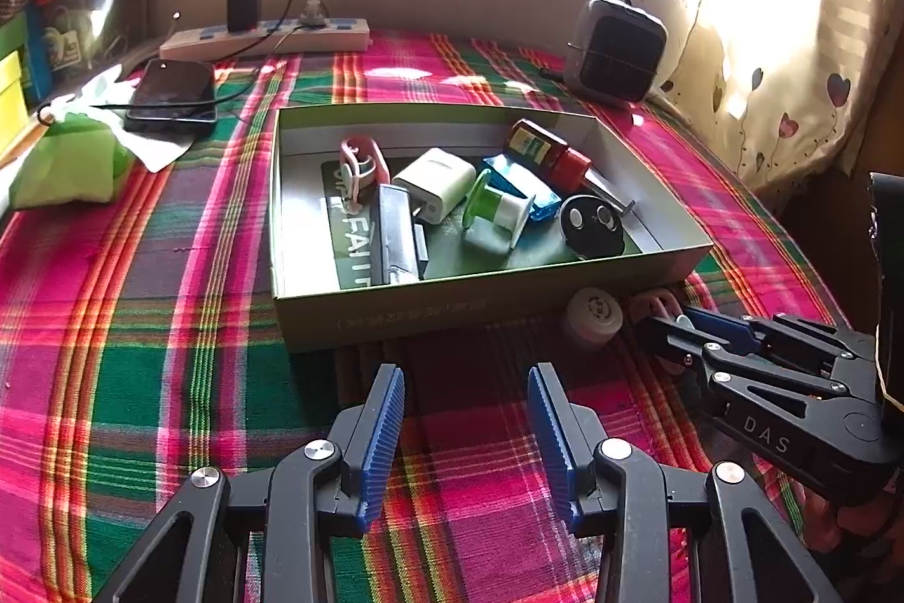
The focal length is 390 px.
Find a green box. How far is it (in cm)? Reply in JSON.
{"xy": [401, 309], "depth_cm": 14.4}
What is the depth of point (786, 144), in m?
0.50
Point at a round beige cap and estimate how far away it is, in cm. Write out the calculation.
Position in the image: (595, 315)
Opposite edges: (570, 299), (613, 337)
Span in pixels = sqrt((613 - 570)^2 + (337 - 299)^2) = 57 px
Actual span ≈ 2.6 cm
Distance from the camera = focal length * actual span / span in pixels = 390 * 2.6 / 57 = 17.8 cm
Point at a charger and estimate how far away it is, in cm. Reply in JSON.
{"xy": [244, 3], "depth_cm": 31.1}
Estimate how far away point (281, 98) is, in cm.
27.1
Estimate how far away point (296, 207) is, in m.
0.20
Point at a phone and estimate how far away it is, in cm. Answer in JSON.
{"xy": [178, 94], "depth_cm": 22.6}
